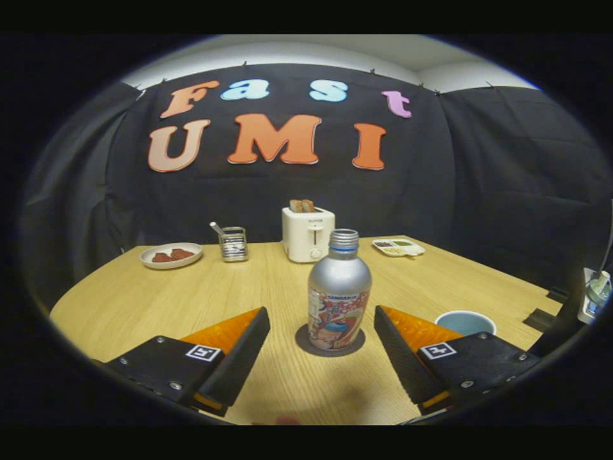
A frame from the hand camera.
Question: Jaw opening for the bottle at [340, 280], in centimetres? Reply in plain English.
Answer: Edge to edge, the bottle at [340, 280] spans 6.0 centimetres.

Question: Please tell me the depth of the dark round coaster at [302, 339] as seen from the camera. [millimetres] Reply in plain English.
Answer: From the viewpoint of this photo, the dark round coaster at [302, 339] is 248 millimetres away.

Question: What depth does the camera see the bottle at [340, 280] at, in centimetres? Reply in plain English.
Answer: The bottle at [340, 280] lies at roughly 18.7 centimetres from the camera.

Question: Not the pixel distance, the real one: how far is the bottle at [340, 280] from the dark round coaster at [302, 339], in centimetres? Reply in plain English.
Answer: The Euclidean distance from the bottle at [340, 280] to the dark round coaster at [302, 339] measures 13.2 centimetres.

